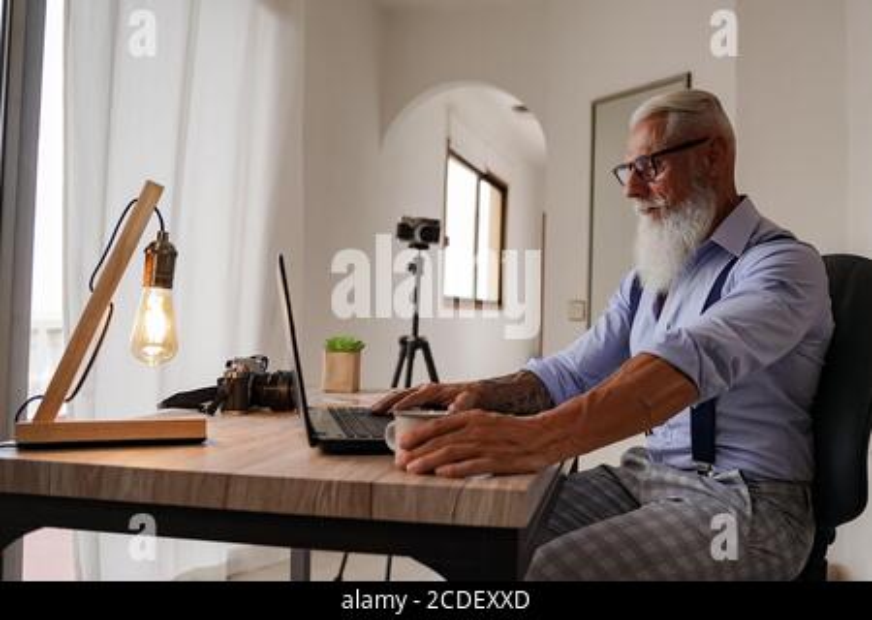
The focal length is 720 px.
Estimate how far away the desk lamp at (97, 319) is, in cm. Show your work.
Edge pixels: (147, 179), (146, 443)
Physical span ≈ 34.5 cm
Span in the image = √((147 − 146)² + (443 − 179)²) = 264 px
Distance from the camera = focal length × physical span ÷ span in the image = 720 × 34.5 ÷ 264 = 94.1 cm
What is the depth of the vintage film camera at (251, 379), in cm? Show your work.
Edge pixels: (216, 383), (295, 383)
Physical span ≈ 15.2 cm
Span in the image = 295 − 216 = 79 px
Distance from the camera = focal length × physical span ÷ span in the image = 720 × 15.2 ÷ 79 = 138.5 cm
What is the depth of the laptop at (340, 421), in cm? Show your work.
Edge pixels: (280, 286), (388, 451)
Physical span ≈ 27.5 cm
Span in the image = √((388 − 280)² + (451 − 286)²) = 197 px
Distance from the camera = focal length × physical span ÷ span in the image = 720 × 27.5 ÷ 197 = 100.5 cm
